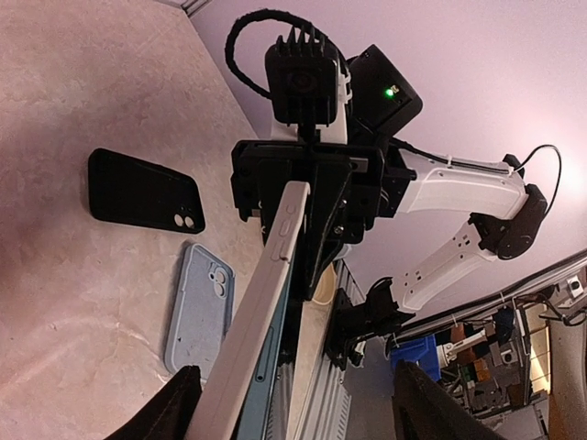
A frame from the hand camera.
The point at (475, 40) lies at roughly 54 cm from the camera.
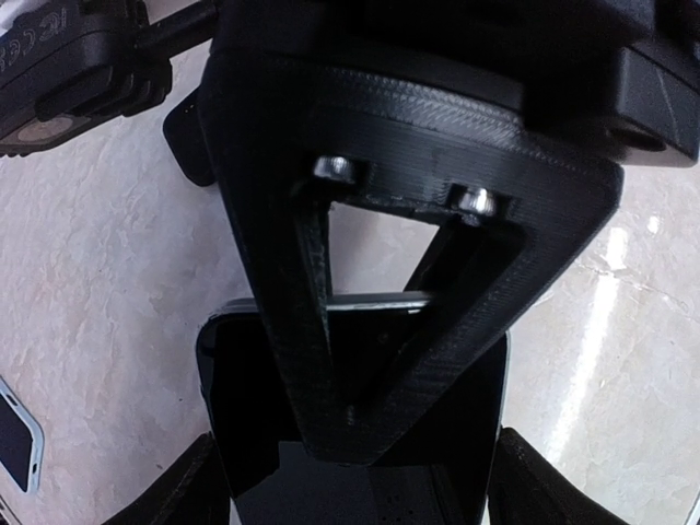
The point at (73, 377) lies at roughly 23 cm from the camera.
